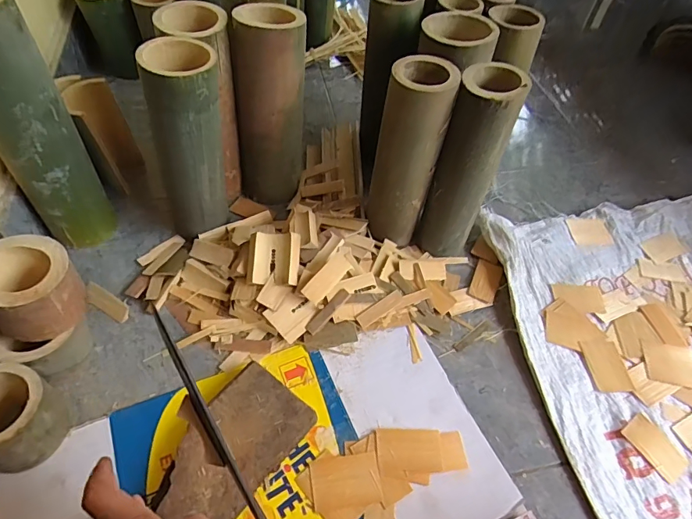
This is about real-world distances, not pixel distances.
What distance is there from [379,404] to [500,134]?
361 millimetres

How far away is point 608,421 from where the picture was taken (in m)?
0.56

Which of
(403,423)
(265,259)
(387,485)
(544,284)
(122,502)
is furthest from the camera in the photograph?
(544,284)

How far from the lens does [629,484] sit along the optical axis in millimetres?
514

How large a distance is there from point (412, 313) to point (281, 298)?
182 millimetres

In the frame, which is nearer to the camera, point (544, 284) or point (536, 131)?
point (544, 284)

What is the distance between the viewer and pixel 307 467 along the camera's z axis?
19.55 inches

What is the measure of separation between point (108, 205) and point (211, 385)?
340 millimetres

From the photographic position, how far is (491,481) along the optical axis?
1.639ft

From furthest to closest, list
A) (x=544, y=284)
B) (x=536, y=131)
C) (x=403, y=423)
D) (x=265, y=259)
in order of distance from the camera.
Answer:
(x=536, y=131)
(x=544, y=284)
(x=265, y=259)
(x=403, y=423)

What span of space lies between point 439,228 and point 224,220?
0.33 metres

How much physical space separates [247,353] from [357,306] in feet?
0.52

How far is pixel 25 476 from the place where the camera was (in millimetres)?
463

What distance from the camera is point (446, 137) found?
0.56 meters

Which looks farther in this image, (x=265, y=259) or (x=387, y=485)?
(x=265, y=259)

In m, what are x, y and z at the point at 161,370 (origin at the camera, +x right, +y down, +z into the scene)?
(-0.232, 0.140, 0.557)

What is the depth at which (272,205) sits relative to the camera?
0.74 m

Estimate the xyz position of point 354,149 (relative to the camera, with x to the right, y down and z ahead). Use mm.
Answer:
(16, -199, 803)

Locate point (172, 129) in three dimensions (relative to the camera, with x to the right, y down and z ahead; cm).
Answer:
(-20.7, -15.5, 52.8)

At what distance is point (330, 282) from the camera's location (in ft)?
1.98

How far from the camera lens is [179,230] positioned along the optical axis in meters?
0.67

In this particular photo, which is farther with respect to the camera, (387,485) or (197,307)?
(197,307)

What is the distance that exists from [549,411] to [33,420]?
1.903 ft
